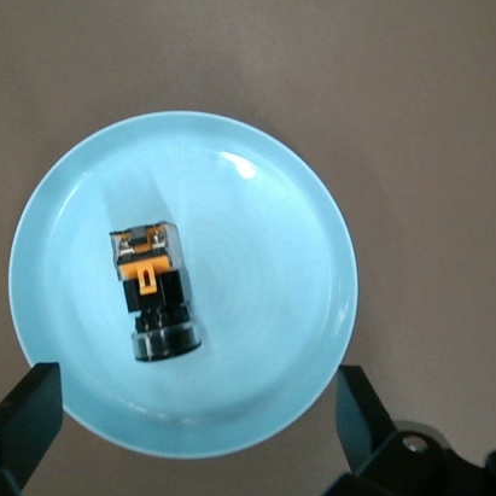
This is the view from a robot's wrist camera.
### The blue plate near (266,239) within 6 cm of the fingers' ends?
No.

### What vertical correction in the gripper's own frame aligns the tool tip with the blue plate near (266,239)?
Up: 4.0 cm.

